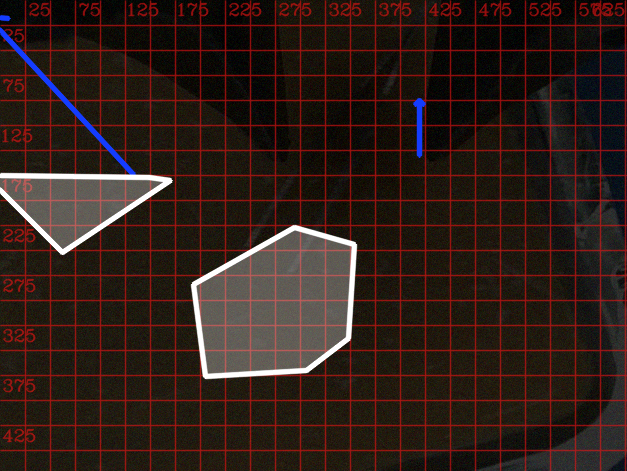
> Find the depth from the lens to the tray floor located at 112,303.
16 centimeters
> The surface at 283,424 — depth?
16 centimeters
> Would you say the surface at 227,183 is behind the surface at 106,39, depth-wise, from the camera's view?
yes
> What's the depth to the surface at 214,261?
16 centimeters
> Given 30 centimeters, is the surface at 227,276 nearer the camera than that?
yes
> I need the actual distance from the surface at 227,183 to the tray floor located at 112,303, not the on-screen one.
5 centimeters
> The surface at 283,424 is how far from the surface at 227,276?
5 centimeters
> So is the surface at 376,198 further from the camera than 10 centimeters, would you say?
yes
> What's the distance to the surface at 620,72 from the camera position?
17 centimeters
